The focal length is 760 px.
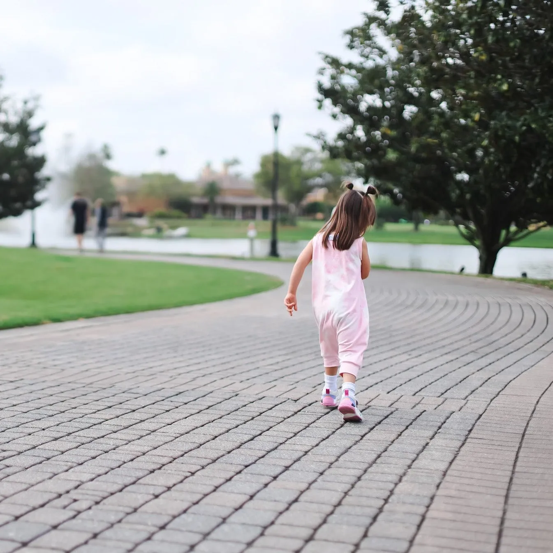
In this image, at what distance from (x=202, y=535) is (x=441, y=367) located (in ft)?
15.0

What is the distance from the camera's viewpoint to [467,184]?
20.0 metres

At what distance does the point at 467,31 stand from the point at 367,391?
29.6 feet

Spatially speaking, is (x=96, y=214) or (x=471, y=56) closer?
(x=471, y=56)

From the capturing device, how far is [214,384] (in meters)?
6.42

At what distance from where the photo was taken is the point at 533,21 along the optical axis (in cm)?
1267

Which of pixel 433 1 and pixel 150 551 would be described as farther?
pixel 433 1

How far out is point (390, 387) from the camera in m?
6.37

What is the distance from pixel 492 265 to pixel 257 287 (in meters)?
9.76

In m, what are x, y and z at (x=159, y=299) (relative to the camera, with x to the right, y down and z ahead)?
(-2.03, 0.40, 13.20)

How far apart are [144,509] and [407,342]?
5.81 m

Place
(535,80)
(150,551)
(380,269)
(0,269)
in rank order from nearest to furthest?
1. (150,551)
2. (535,80)
3. (0,269)
4. (380,269)

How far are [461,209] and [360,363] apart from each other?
58.3 feet

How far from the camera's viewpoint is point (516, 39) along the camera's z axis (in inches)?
484

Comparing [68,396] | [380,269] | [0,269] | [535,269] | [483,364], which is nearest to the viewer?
[68,396]

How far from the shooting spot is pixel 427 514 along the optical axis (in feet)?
11.5

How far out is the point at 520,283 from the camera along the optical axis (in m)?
16.7

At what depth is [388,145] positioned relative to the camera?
829 inches

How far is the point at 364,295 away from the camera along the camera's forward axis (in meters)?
5.52

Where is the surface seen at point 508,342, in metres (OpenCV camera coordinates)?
(2.74, 0.78, 8.95)

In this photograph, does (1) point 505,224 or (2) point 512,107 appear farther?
(1) point 505,224

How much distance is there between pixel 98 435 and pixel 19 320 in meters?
5.63

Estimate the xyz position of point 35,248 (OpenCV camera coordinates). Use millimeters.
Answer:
(-8724, -996, 27453)
